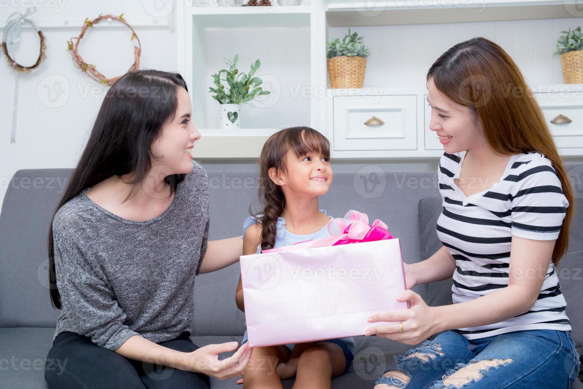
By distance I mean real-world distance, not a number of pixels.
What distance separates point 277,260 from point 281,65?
5.12 feet

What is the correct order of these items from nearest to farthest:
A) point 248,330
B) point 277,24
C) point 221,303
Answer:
point 248,330 < point 221,303 < point 277,24

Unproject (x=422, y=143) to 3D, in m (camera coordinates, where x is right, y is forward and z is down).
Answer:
(0.54, 2.00, -0.21)

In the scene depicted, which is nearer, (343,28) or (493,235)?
(493,235)

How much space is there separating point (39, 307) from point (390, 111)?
1.49m

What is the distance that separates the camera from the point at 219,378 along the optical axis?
3.50 feet

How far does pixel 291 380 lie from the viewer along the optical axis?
1244mm

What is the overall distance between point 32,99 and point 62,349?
1765mm

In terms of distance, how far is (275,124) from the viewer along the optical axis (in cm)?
239

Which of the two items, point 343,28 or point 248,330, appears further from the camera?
point 343,28

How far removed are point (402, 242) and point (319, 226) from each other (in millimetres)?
400

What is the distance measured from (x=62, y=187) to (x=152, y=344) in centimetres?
92

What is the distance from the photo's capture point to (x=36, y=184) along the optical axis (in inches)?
71.2

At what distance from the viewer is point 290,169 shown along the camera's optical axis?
1.39 metres

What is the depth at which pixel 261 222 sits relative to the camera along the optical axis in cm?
144

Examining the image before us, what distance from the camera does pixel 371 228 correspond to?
110cm

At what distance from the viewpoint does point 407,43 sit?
2.32 metres

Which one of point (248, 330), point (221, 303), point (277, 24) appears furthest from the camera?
point (277, 24)

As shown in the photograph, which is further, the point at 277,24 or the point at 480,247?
the point at 277,24

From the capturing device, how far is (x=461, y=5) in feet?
6.48

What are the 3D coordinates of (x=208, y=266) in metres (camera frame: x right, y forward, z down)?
(-0.25, 1.44, 0.21)

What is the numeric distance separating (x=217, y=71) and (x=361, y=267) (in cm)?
163

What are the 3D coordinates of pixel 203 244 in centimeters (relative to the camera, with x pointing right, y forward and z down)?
(-25, 141, 14)
